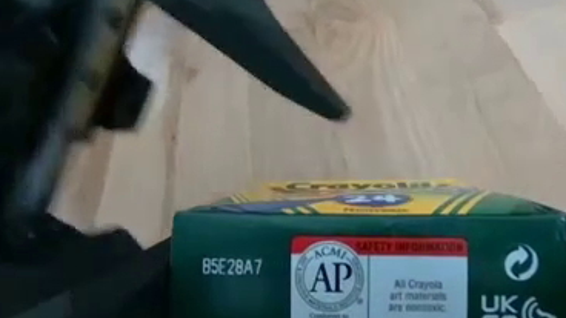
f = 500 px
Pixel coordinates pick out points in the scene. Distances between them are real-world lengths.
How far from the point at x=11, y=157 is the point at x=248, y=281? Answer: 0.110 meters
Depth reading at the point at x=248, y=281? Answer: 0.080 meters
Give me the range from the camera to the point at x=505, y=123. Answer: 0.213 meters
farther from camera: the point at x=149, y=145 or the point at x=311, y=234? Answer: the point at x=149, y=145
distance from camera to the point at x=11, y=157? Answer: 0.156 meters
How far away from the viewer does the point at x=93, y=168 sit? Answer: 0.304 meters
distance the point at x=311, y=234 and the point at x=236, y=2 Answer: 0.066 meters
